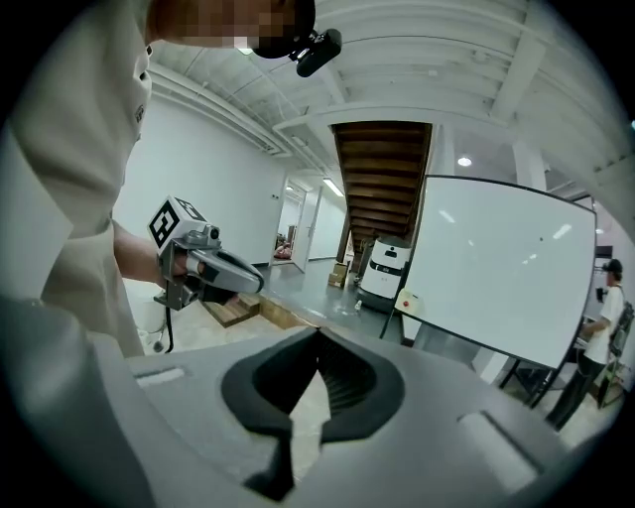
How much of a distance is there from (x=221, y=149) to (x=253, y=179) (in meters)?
0.735

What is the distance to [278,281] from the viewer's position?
246.3cm

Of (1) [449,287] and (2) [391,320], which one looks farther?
(2) [391,320]

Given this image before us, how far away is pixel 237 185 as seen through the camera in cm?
214.9

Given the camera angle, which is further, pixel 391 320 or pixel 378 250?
pixel 378 250

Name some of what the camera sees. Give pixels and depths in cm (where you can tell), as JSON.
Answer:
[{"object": "eraser", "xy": [407, 303], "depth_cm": 74.0}, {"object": "whiteboard", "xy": [506, 269]}]

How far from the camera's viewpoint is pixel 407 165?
179.1 cm

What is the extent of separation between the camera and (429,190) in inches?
30.03

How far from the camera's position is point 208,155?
1625 millimetres

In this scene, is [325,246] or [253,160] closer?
[253,160]

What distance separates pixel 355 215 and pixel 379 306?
1.889 meters

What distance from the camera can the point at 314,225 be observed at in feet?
10.582

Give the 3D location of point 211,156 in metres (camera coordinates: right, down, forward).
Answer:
(-1.526, -1.403, 1.665)

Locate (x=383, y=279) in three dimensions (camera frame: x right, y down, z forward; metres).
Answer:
(0.893, 0.350, 1.935)

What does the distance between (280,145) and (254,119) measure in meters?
0.602

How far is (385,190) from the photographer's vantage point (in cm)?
236.0

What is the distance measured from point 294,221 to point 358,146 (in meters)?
3.011

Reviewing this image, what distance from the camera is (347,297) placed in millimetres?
2373
